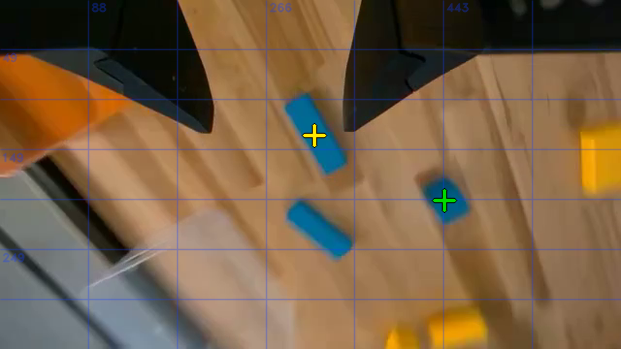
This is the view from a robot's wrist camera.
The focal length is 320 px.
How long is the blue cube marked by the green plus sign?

From one end to the other, the blue cube marked by the green plus sign is roughly 5 centimeters.

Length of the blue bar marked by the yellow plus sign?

The length of the blue bar marked by the yellow plus sign is about 8 centimeters.

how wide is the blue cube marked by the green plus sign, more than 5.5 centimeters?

no

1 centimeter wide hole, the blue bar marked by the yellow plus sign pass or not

no

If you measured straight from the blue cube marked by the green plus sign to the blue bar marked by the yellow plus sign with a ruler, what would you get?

Going straight from the blue cube marked by the green plus sign to the blue bar marked by the yellow plus sign covers 14 centimeters.

